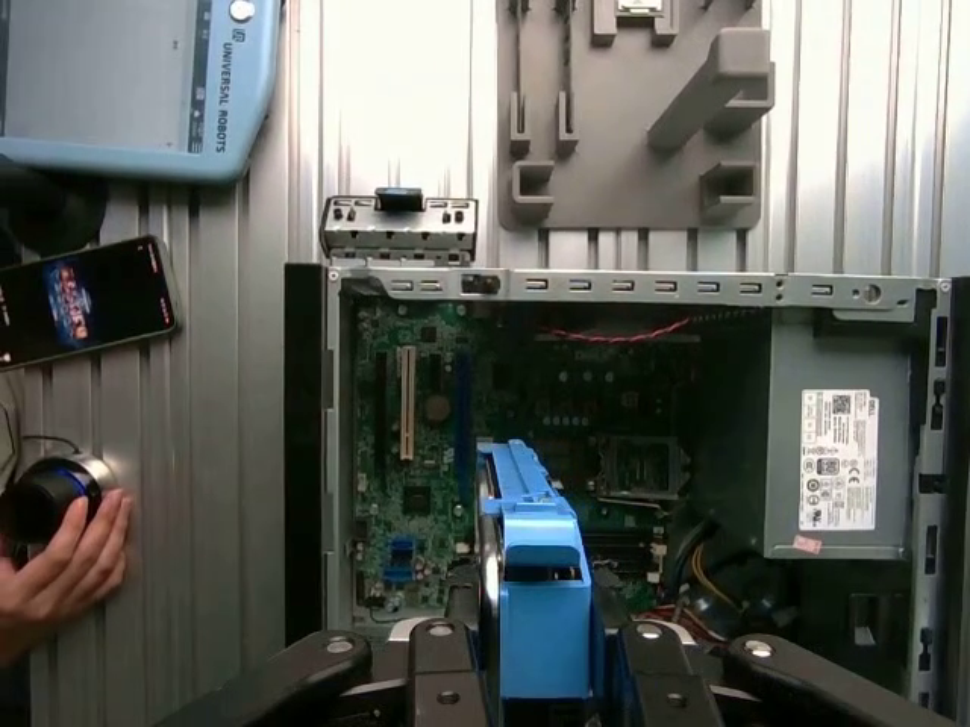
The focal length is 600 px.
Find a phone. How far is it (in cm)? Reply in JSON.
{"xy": [84, 302], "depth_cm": 45.9}
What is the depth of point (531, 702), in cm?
13.2
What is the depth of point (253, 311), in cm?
47.1
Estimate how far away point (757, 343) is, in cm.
33.9
